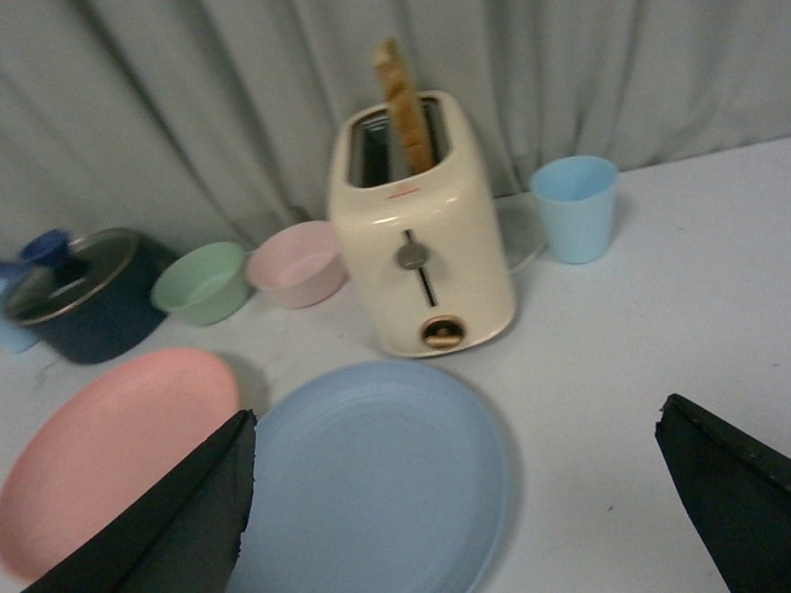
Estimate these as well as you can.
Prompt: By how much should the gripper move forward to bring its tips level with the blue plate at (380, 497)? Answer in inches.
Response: around 7 inches

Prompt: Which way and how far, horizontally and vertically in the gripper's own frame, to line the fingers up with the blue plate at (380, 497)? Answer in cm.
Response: left: 2 centimetres, then down: 24 centimetres

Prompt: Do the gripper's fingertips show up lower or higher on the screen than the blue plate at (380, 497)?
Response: higher

